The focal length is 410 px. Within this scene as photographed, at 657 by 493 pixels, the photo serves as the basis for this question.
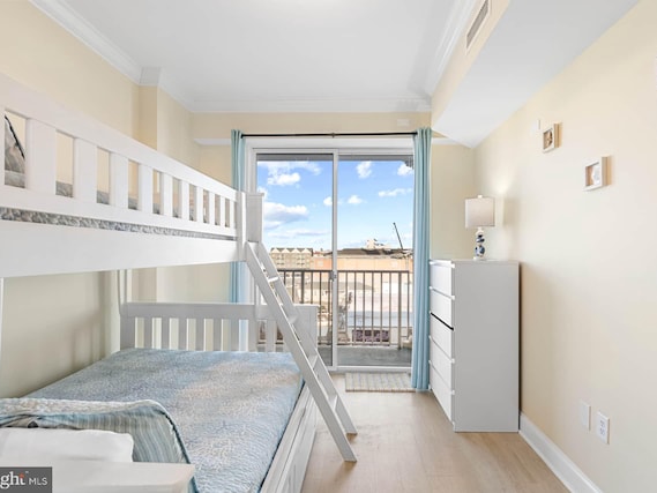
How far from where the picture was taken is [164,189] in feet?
5.15

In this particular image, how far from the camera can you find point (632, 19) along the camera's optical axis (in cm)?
164

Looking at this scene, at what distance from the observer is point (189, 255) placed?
176cm

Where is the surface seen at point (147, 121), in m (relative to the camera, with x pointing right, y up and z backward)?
(-1.41, 0.97, -3.28)

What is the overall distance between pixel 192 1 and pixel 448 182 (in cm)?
253

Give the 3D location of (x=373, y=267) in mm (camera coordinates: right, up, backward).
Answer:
(468, -216, -4272)

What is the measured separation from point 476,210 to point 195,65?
237 centimetres

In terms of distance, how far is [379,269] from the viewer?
4.29 meters

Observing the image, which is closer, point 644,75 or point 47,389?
point 644,75

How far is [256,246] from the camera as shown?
8.90 feet

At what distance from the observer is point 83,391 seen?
200 centimetres

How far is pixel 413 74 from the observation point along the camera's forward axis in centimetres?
319

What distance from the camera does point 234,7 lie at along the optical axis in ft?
7.71

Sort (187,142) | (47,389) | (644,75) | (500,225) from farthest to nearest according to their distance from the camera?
(187,142) → (500,225) → (47,389) → (644,75)

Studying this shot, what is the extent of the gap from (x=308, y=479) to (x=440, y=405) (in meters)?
1.39

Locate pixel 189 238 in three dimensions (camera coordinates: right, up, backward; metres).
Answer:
(-0.59, 0.03, -1.78)

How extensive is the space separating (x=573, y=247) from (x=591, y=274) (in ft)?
0.70

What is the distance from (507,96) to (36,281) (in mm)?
2973

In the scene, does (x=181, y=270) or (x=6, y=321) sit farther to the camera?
(x=181, y=270)

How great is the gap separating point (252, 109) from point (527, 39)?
2542 mm

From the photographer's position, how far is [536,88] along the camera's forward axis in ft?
8.02

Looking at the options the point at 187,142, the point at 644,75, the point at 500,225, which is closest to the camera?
the point at 644,75

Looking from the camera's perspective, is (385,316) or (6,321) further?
(385,316)
